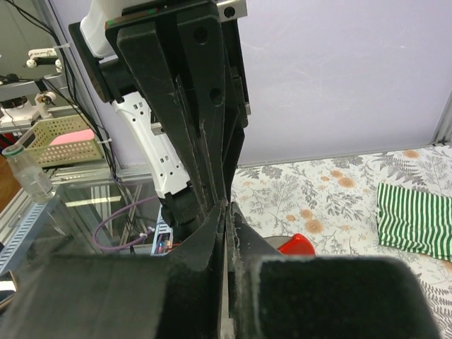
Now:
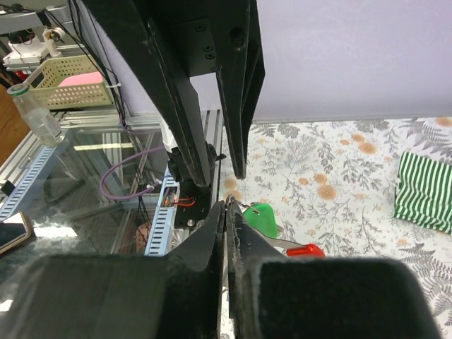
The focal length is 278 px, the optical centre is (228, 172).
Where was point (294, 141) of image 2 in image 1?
[278, 181]
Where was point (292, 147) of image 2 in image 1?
[277, 186]
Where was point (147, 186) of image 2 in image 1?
[140, 234]
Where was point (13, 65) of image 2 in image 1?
[4, 128]
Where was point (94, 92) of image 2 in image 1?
[85, 148]
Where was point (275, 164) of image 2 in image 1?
[263, 203]
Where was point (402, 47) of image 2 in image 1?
[363, 92]
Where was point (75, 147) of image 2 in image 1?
[65, 204]
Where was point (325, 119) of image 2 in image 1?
[305, 158]
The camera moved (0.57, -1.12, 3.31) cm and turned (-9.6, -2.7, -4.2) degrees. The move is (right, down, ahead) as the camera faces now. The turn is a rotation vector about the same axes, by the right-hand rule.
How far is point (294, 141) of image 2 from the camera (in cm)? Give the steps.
In image 1: (278, 181)
Lens distortion: small
Corrected for the turn = (278, 181) rotated by (9.6, 2.7, 4.2) degrees = (293, 138)
Shift in y = 138 - 141 = -3 px, too small to triangulate
Depth by eye ≈ 70.5 cm
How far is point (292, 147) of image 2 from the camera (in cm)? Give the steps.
In image 1: (277, 186)
Lens distortion: small
Corrected for the turn = (277, 186) rotated by (9.6, 2.7, 4.2) degrees = (291, 143)
Shift in y = 143 - 147 = -4 px, too small to triangulate
Depth by eye ≈ 69.1 cm
